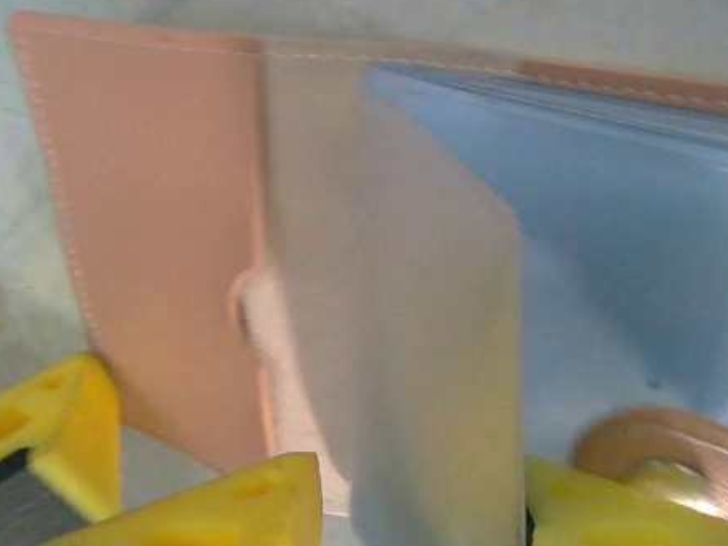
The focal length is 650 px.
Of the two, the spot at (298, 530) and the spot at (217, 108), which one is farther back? The spot at (217, 108).
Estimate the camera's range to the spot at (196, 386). About 15.2 cm.
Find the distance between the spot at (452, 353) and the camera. About 9.8 cm.
